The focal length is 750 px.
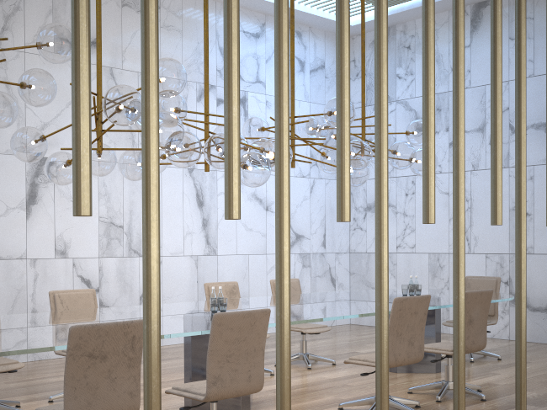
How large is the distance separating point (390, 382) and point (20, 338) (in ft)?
13.7

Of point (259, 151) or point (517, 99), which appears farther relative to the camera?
point (259, 151)

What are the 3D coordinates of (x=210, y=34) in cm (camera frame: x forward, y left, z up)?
(1110, 92, 250)

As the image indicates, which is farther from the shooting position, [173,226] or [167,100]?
[173,226]

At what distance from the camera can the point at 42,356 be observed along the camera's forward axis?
9.00 m

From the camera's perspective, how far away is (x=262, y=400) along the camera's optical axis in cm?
669

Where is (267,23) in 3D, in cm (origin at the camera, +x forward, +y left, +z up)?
(1190, 10, 283)

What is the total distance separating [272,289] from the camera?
8.79 meters

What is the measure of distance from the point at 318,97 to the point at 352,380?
20.2 ft

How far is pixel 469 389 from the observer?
6789mm

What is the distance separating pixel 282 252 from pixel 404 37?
1182 centimetres

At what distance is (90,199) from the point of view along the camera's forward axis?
0.89 metres

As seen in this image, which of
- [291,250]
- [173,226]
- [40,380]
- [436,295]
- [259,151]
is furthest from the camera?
[291,250]

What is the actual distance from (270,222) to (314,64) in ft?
9.31

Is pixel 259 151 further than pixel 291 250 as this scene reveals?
No

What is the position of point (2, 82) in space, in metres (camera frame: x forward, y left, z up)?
(5.30, 1.93, 0.87)

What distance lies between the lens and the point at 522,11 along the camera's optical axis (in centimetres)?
164

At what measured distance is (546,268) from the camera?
1051cm

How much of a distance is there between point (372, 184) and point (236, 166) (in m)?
11.9

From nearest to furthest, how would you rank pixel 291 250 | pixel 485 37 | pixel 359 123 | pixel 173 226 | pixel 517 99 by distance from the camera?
1. pixel 517 99
2. pixel 173 226
3. pixel 485 37
4. pixel 291 250
5. pixel 359 123

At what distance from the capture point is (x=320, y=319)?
5834 millimetres

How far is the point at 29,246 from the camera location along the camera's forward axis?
8.96 m

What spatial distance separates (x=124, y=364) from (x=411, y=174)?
868 cm
